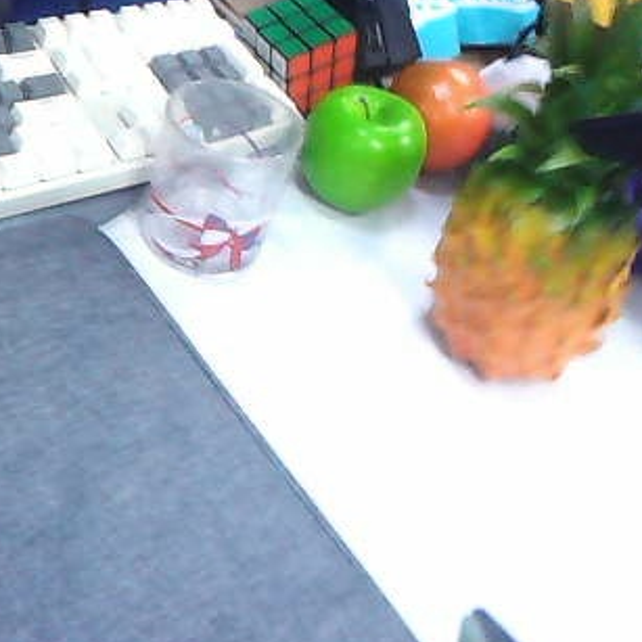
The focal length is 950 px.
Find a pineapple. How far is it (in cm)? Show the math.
Position in the image: (536, 247)
Edges: (502, 377), (597, 24)
Apparent size = sqrt((597 - 502)^2 + (377 - 24)^2) = 366 px
Actual size: about 19.4 cm
Depth = focal length * actual size / apparent size = 950 * 19.4 / 366 = 50.4 cm
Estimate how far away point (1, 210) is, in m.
0.52
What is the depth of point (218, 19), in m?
0.67
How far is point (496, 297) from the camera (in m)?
0.51
